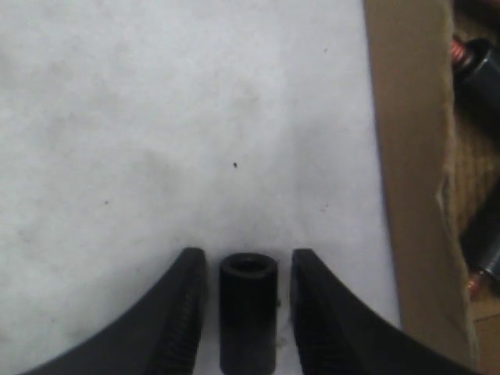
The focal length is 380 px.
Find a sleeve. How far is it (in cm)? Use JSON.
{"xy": [248, 313], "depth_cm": 11.0}
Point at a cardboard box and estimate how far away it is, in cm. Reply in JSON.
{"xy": [406, 173], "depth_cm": 11.0}
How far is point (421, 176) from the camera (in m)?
0.103
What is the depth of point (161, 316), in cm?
7.9
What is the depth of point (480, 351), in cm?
13.2
